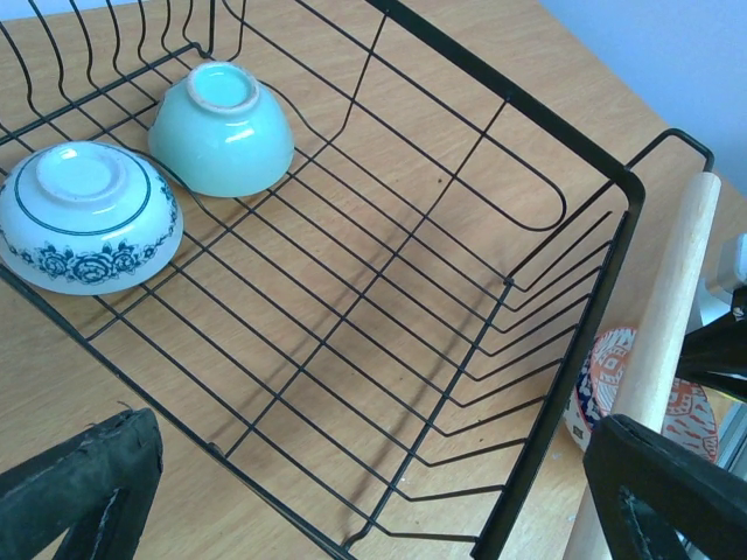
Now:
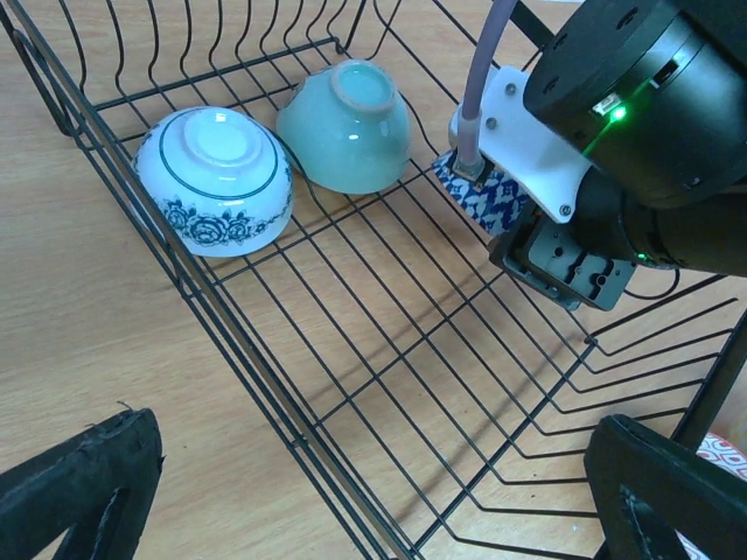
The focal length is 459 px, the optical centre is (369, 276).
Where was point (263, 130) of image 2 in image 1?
[127, 154]
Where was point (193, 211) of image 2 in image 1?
[69, 253]
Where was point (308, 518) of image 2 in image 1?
[264, 520]
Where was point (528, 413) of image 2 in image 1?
[458, 365]
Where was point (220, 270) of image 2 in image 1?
[119, 304]
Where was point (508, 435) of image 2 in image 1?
[442, 391]
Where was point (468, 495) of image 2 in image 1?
[414, 456]
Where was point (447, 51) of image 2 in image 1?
[318, 33]
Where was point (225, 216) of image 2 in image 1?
[106, 250]
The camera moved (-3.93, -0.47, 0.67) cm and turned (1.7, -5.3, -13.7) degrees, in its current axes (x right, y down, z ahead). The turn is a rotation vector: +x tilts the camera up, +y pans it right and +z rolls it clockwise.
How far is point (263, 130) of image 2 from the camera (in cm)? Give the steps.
Match in image 1: (127, 154)
Lens distortion: small
With the camera's turn undone = (127, 154) rotated by (-1.7, 5.3, 13.7) degrees = (212, 127)
Shift in x = 212 - 263 = -51 px
Pixels from centre = 212 - 369 = -157 px
Depth = (focal length · move right - pixels from centre · move ahead) / shift = (459 · (-3.93) - (-157) · 0.67) / (-51) = (-1803.87 - (-105.19)) / (-51) = -1698.68 / (-51) = 33.3 cm
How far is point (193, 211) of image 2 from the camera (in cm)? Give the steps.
Match in image 1: (69, 253)
Lens distortion: small
With the camera's turn undone = (69, 253) rotated by (-1.7, 5.3, 13.7) degrees = (138, 206)
Shift in x = 138 - 193 = -55 px
Pixels from centre = 138 - 369 = -231 px
Depth = (focal length · move right - pixels from centre · move ahead) / shift = (459 · (-3.93) - (-231) · 0.67) / (-55) = (-1803.87 - (-154.77)) / (-55) = -1649.1 / (-55) = 30.0 cm
